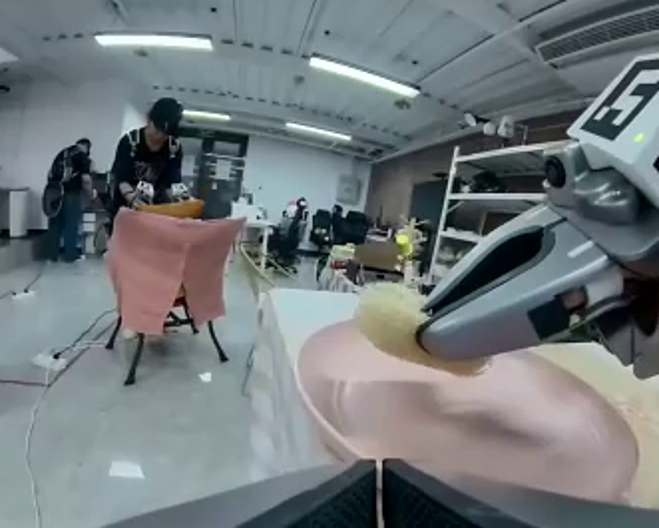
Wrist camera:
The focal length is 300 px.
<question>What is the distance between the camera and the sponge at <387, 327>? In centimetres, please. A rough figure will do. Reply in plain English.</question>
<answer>The distance from the camera to the sponge at <387, 327> is 17 centimetres.</answer>
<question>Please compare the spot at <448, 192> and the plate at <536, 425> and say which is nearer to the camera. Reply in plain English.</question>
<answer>The spot at <448, 192> and the plate at <536, 425> differ in depth, and the closer of them is the plate at <536, 425>.</answer>
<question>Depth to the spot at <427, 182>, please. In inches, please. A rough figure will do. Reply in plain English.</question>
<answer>From the viewpoint of this photo, the spot at <427, 182> is 164 inches away.</answer>
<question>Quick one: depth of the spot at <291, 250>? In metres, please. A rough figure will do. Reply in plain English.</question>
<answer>The distance between the lens and the spot at <291, 250> is 5.06 metres.</answer>
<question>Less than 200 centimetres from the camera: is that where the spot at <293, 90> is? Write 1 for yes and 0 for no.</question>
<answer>0</answer>
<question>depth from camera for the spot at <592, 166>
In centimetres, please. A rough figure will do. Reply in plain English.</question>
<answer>The camera is separated from the spot at <592, 166> by 12 centimetres.</answer>
